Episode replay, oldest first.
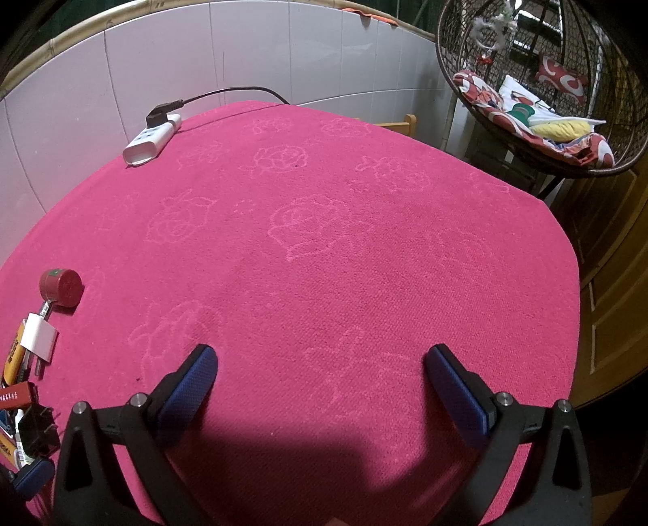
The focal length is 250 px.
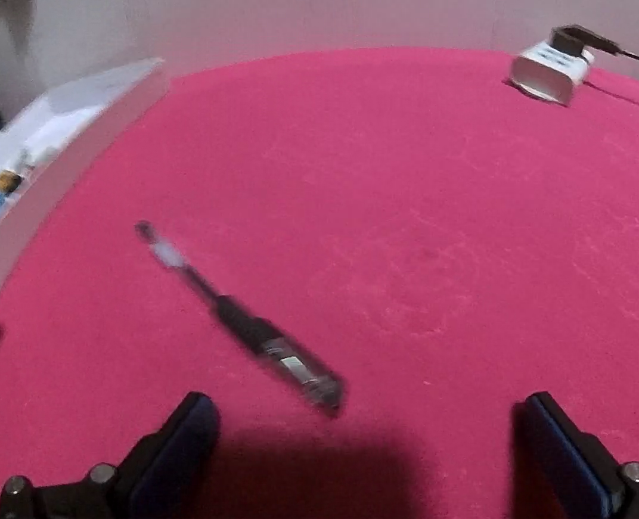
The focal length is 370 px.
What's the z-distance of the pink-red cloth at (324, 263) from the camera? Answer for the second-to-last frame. 0.146 m.
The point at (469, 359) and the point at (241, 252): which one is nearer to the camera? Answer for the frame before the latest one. The point at (469, 359).
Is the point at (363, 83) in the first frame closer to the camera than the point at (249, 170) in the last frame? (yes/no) No.
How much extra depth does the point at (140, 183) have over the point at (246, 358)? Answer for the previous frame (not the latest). 0.104 m.
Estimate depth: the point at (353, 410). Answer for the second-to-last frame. 0.098 m.
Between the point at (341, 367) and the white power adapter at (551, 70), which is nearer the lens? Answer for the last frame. The point at (341, 367).
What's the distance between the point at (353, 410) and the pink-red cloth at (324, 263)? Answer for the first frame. 0.083 m.
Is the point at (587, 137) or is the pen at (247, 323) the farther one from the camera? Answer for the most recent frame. The point at (587, 137).
